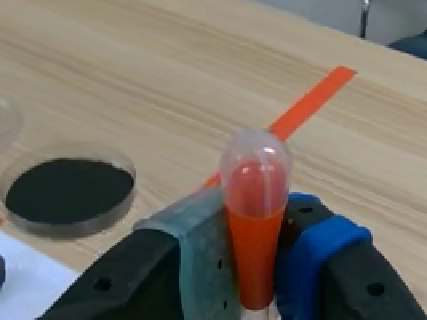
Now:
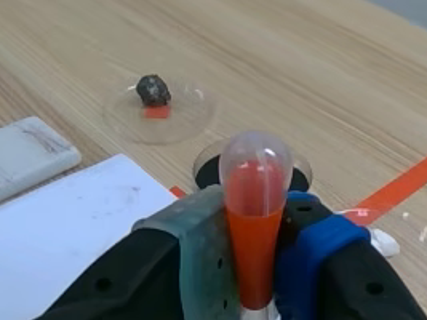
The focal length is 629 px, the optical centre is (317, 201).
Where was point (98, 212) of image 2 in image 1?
out of view
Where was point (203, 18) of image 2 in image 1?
[4, 20]
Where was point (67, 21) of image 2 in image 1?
out of view
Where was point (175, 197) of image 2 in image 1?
out of view
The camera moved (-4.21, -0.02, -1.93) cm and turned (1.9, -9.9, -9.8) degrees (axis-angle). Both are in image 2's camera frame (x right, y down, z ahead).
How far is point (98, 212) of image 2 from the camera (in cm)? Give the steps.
Same point in image 1: out of view, so can't triangulate
Depth by eye ~ 43.7 cm
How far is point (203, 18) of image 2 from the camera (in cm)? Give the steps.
Same point in image 1: (4, 20)
Lens distortion: too large to triangulate
Depth by eye ~ 67.1 cm
